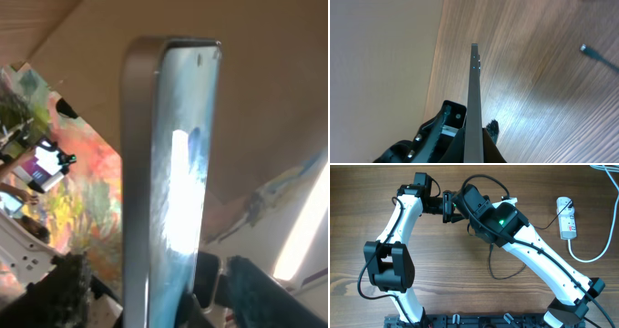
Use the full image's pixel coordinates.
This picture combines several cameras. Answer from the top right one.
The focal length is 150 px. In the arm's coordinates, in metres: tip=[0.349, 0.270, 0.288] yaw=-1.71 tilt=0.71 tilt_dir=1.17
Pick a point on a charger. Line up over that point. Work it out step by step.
Charger: at (595, 54)
Going straight down, the gripper lands at: (561, 70)
Error right in the picture ≈ 0.052 m
Error up in the picture ≈ 0.037 m
Picture right, in the arm's axes = (cos(yaw), sin(yaw)) = (cos(-1.71), sin(-1.71)) = (-0.139, -0.990)
Picture up, in the arm's axes = (-sin(yaw), cos(yaw)) = (0.990, -0.139)
Move = error right · picture right + error up · picture up = 0.052 · (-0.139, -0.990) + 0.037 · (0.990, -0.139) = (0.029, -0.057) m
Goal = tip + move = (0.349, 0.270) + (0.029, -0.057) = (0.378, 0.213) m
Length of the move = √(0.029² + (-0.057)²) = 0.064 m
Lined up before moving (within 0.02 m)? 0.064 ≥ 0.02, so no
